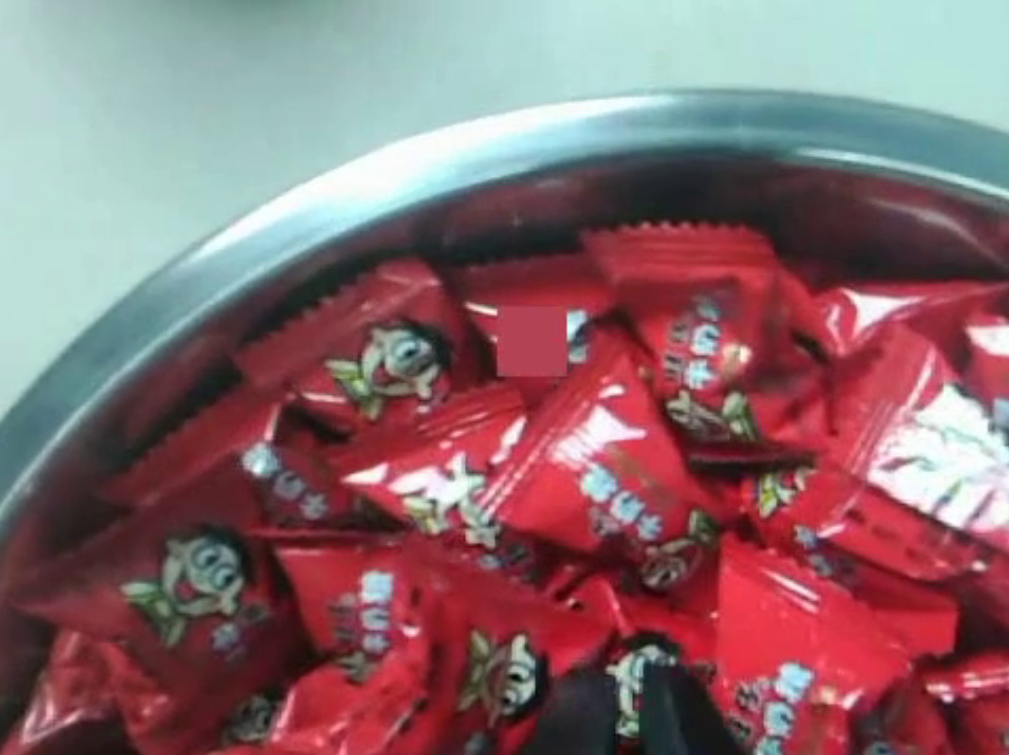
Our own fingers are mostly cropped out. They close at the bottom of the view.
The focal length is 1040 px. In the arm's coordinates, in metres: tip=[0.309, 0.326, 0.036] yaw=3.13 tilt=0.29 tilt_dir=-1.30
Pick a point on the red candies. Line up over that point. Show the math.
Red candies: at (597, 476)
Going straight down, the gripper lands at: (641, 682)
Offset right in the image ≈ -0.007 m
Offset up in the image ≈ 0.028 m
Image right, in the arm's axes = (cos(yaw), sin(yaw)) = (cos(3.13), sin(3.13)) = (-1.000, 0.012)
Image up, in the arm's axes = (-sin(yaw), cos(yaw)) = (-0.012, -1.000)
Move = offset right × image right + offset up × image up = -0.007 × (-1.000, 0.012) + 0.028 × (-0.012, -1.000) = (0.007, -0.028) m
Goal = tip + move = (0.309, 0.326) + (0.007, -0.028) = (0.316, 0.298) m
Length of the move = √(0.007² + (-0.028)²) = 0.029 m
Lined up before the move (within 0.02 m)? 0.029 ≥ 0.02, so no
